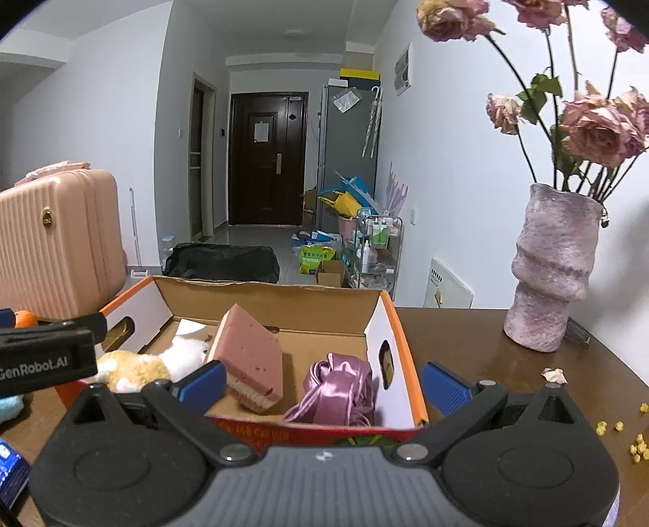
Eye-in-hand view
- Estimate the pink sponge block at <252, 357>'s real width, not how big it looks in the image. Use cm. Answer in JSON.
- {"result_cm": 7.8}
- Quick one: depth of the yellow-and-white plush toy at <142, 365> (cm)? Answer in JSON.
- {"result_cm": 22.0}
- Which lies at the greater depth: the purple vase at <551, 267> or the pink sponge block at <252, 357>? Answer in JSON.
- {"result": "purple vase"}
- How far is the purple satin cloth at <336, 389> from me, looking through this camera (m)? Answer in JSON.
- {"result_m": 0.202}
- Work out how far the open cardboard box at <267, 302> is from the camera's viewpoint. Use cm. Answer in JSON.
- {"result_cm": 38.5}
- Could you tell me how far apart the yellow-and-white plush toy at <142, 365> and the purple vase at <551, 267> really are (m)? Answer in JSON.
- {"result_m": 0.480}
